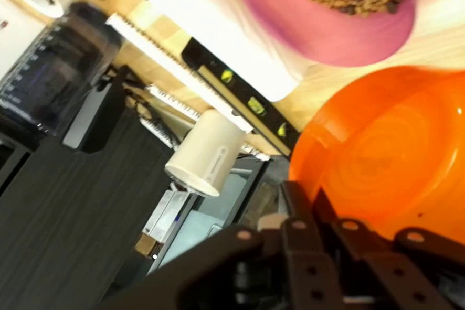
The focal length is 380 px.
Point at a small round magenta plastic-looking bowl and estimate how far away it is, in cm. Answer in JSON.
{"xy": [339, 39], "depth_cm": 30.1}
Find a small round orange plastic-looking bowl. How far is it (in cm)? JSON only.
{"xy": [428, 150], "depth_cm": 20.3}
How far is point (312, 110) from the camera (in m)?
0.48
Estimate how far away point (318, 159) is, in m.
0.16
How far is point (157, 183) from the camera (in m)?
1.18
